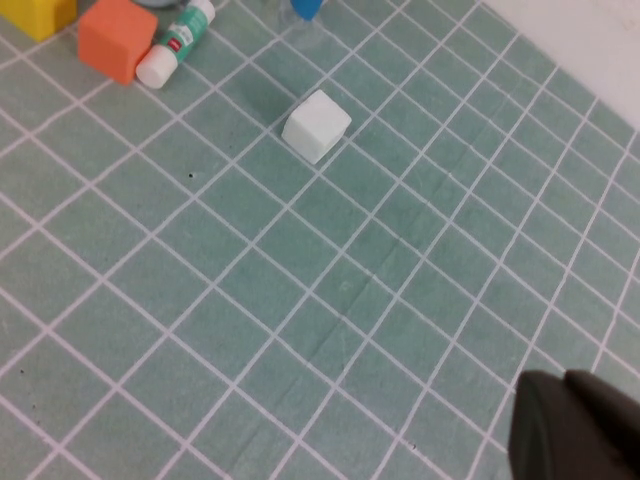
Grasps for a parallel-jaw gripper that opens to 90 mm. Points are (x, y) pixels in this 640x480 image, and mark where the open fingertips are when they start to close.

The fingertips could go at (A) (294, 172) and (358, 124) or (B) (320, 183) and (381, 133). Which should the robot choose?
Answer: A

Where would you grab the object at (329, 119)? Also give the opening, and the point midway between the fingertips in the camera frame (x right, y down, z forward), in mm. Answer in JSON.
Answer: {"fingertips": [[281, 109], [342, 158]], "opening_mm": 58, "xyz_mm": [0, -86, 451]}

